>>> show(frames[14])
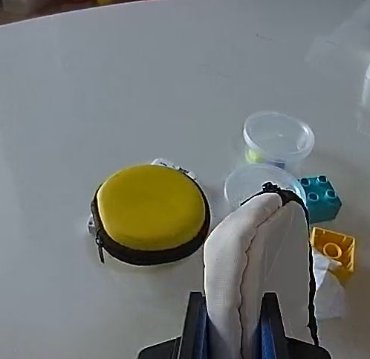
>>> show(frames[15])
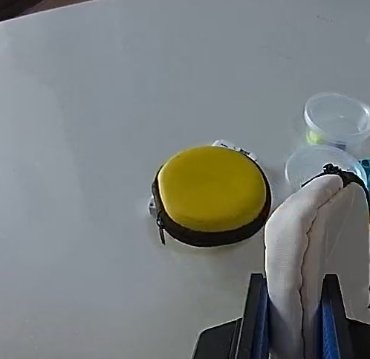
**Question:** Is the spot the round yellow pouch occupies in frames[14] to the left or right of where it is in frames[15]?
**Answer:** left

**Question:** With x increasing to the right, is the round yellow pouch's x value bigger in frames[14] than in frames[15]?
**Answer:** no

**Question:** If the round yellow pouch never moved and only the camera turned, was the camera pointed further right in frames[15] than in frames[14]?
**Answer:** no

